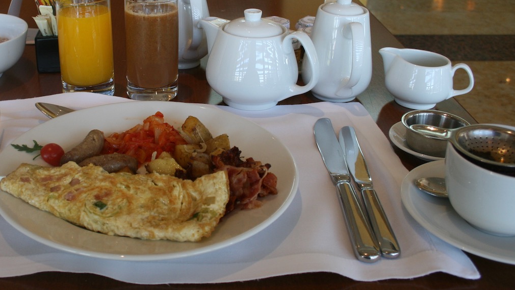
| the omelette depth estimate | 594 millimetres |
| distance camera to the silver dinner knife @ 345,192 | 662 millimetres |
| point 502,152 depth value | 599 millimetres |
